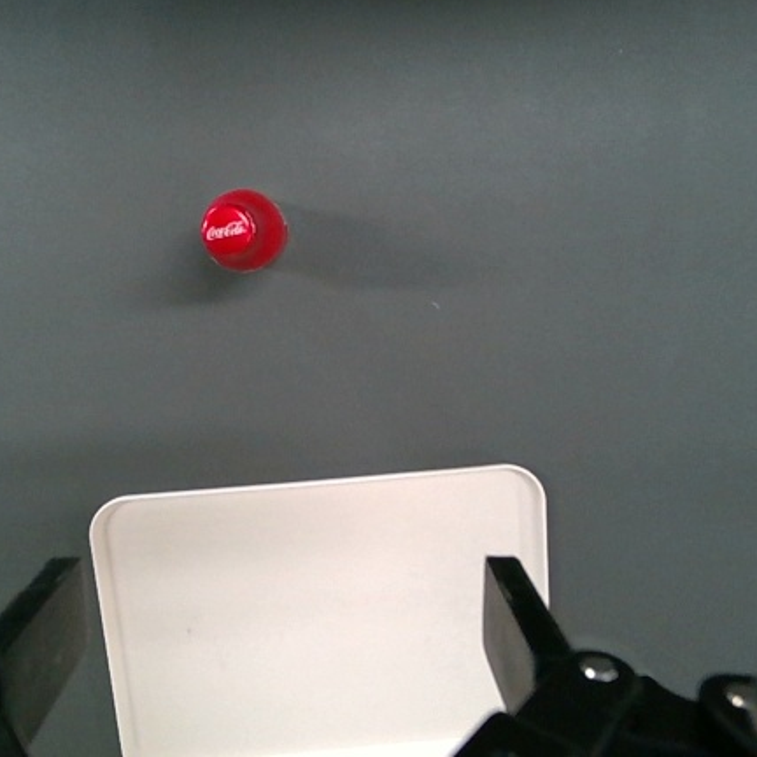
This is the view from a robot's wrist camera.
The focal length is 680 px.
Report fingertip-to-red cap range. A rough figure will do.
24 cm away.

